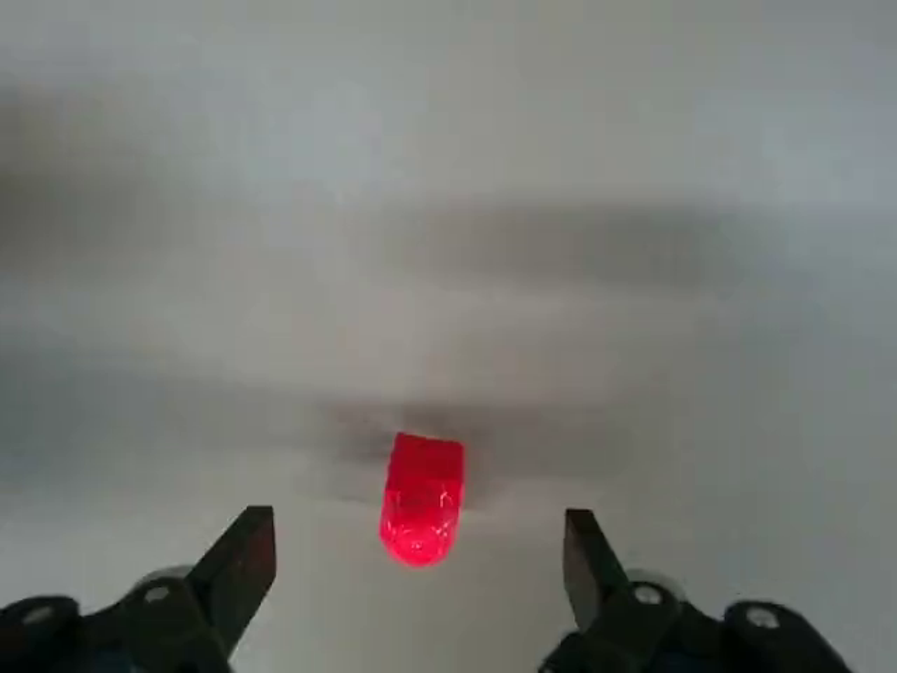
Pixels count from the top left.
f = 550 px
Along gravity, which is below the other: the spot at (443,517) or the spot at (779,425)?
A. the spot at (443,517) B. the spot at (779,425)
B.
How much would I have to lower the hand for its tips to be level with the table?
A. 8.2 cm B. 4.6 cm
A.
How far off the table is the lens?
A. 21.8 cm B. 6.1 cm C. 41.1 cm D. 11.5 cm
A.
